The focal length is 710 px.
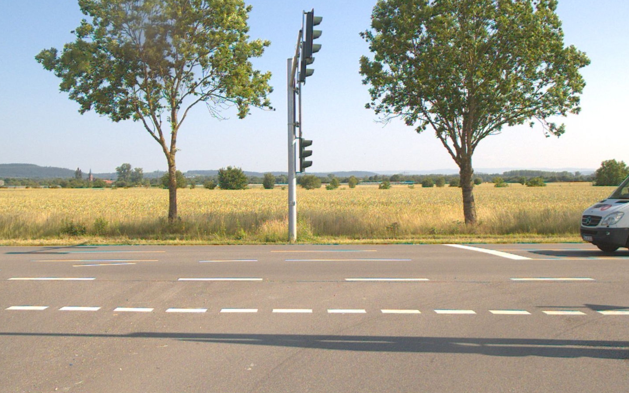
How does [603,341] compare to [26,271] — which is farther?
[26,271]

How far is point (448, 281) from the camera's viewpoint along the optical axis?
1252cm

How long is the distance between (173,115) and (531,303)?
83.2ft

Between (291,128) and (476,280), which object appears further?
(291,128)

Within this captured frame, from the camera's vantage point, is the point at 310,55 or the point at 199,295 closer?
the point at 199,295

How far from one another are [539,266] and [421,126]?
2373 cm

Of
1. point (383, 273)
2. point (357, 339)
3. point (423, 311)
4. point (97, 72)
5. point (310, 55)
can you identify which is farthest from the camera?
point (97, 72)

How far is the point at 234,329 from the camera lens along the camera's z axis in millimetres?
7898

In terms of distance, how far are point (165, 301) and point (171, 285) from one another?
5.83 ft

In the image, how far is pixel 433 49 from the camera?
115 feet

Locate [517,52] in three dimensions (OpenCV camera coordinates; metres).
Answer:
(8.55, -5.81, 30.40)

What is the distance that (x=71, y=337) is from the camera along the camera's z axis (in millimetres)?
7384

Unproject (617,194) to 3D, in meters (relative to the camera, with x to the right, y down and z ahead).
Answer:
(8.19, -0.04, 19.66)

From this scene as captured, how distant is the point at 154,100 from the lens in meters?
35.7

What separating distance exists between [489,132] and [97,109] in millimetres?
18864

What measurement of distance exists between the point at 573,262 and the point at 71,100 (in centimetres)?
2349

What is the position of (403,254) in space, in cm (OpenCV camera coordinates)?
(230, 143, 1862)

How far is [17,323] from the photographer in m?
8.22

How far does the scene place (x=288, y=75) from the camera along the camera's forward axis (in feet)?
81.6

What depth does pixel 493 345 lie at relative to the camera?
7.18 meters

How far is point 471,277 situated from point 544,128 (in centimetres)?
2282

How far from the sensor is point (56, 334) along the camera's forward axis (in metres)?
7.48

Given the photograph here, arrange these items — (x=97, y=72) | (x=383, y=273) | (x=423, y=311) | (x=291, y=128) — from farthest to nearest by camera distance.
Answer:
(x=97, y=72), (x=291, y=128), (x=383, y=273), (x=423, y=311)
